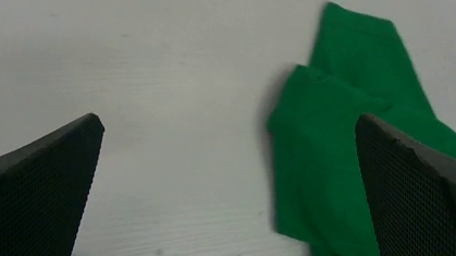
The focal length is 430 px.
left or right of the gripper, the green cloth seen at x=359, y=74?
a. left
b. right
b
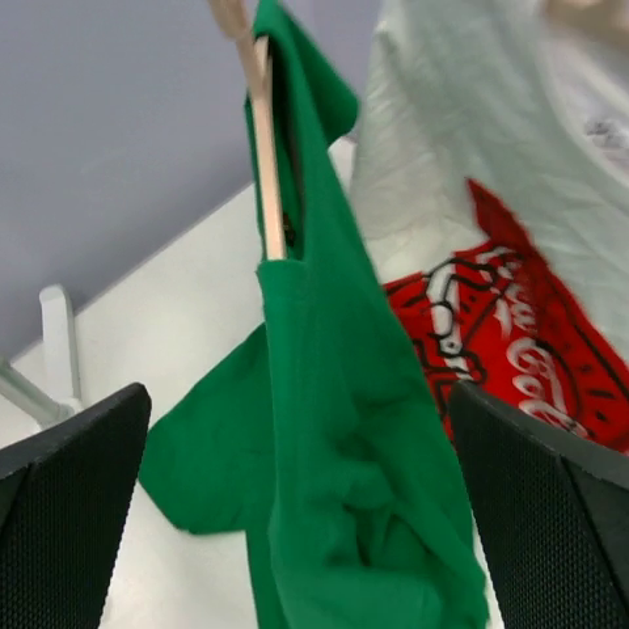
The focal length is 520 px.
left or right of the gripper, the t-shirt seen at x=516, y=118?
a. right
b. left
a
